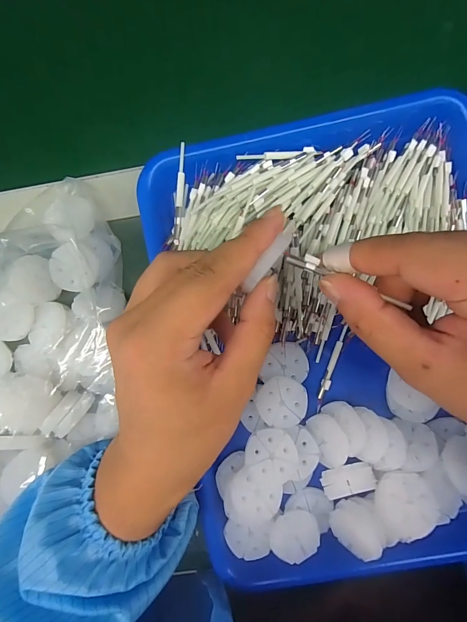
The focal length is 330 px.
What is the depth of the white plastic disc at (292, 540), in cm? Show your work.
Edges: (295, 509), (294, 564)
True span: about 4.1 cm
Span in pixels = sqrt((295 - 294)^2 + (564 - 509)^2) = 55 px
Depth = focal length * true span / span in pixels = 330 * 4.1 / 55 = 24.6 cm
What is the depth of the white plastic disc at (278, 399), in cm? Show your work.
Edges: (254, 402), (307, 402)
True span: about 4.0 cm
Span in pixels = 307 - 254 = 53 px
Depth = focal length * true span / span in pixels = 330 * 4.0 / 53 = 24.9 cm
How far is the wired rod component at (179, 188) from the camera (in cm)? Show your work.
Edges: (183, 141), (177, 247)
True span: about 7.7 cm
Span in pixels = sqrt((183 - 177)^2 + (247 - 141)^2) = 106 px
Depth = focal length * true span / span in pixels = 330 * 7.7 / 106 = 24.0 cm
